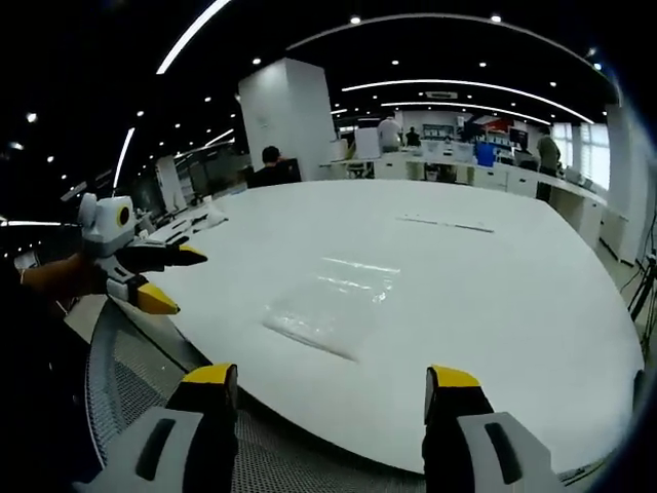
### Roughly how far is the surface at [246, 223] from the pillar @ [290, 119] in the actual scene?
2.152 m

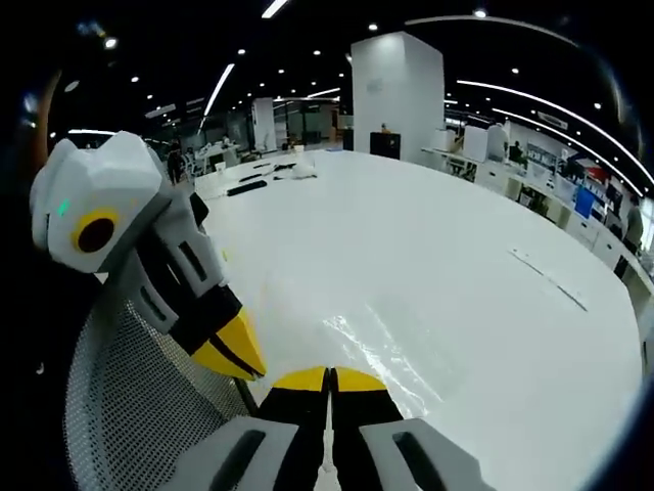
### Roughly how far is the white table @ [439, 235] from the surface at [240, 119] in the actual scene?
5.849 m

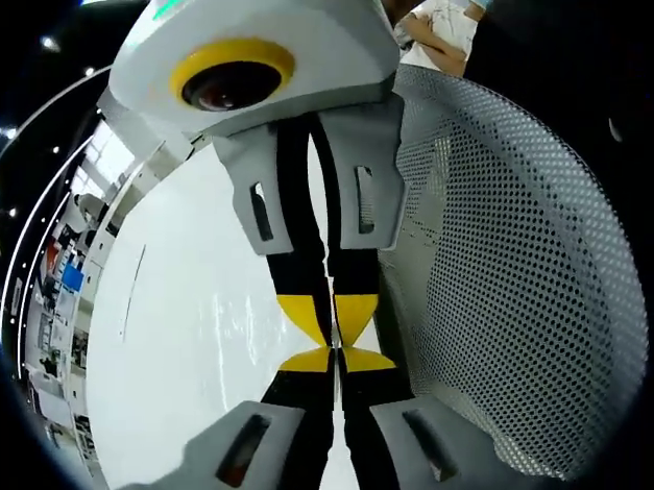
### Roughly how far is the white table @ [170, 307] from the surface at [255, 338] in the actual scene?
0.211 m

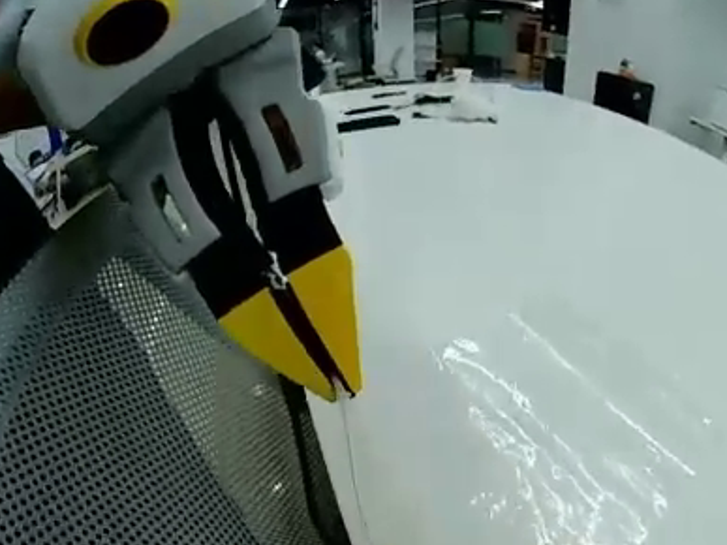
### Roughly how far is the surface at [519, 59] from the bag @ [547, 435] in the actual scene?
5.289 m

